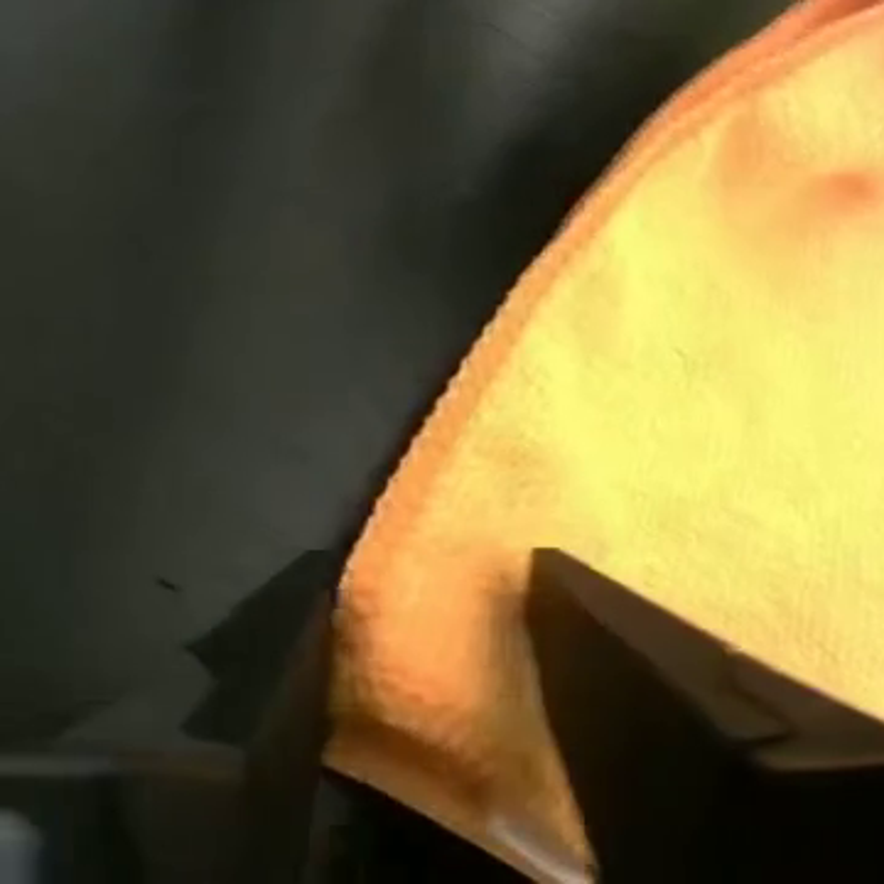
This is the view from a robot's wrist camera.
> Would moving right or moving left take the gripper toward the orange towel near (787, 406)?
Right
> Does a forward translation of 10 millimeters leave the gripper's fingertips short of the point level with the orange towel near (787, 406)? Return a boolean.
True
